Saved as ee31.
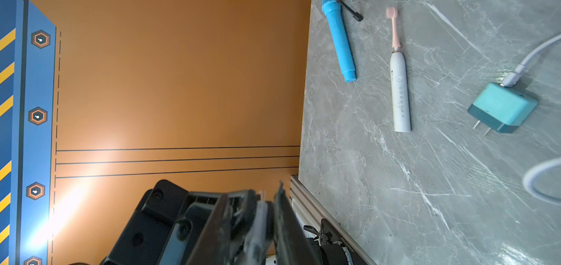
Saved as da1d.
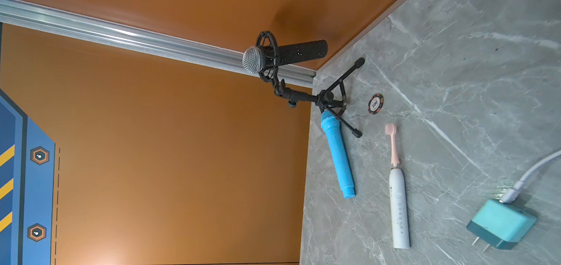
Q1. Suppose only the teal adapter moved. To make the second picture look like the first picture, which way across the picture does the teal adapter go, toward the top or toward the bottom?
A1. toward the top

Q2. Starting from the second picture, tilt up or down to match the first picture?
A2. down

